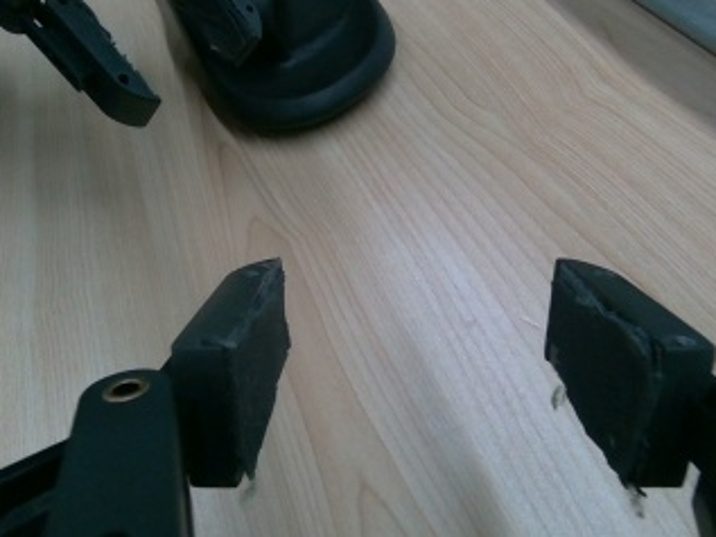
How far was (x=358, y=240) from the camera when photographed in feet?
0.706

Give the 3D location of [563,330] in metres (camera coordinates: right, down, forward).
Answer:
(0.040, 0.012, 0.093)

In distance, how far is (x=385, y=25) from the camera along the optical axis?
27.4 cm

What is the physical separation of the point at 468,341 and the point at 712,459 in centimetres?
11.7

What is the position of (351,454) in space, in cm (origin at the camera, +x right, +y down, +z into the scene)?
(-0.2, 6.3, 16.6)

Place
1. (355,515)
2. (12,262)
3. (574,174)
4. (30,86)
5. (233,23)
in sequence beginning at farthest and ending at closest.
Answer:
(30,86)
(12,262)
(574,174)
(233,23)
(355,515)

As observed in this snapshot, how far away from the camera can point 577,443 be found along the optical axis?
6.16 inches

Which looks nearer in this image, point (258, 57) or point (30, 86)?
point (258, 57)

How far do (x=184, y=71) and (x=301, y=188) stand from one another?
0.443 ft

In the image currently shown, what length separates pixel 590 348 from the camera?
83mm

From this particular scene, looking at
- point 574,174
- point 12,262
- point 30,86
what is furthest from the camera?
point 30,86

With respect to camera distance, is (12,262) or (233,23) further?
(12,262)

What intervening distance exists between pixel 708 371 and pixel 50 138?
32.8 cm

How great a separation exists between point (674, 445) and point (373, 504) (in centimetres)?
10.7

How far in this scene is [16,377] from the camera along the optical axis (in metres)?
0.203

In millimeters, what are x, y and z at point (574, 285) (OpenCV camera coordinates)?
(40, 3, 88)

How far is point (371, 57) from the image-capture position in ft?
0.852

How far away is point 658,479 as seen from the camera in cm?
7.3

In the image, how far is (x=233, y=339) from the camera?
0.244ft

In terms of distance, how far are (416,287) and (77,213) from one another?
6.93 inches

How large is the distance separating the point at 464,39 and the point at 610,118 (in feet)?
0.329

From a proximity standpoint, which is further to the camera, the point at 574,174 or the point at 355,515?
the point at 574,174

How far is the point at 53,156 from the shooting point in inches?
10.98
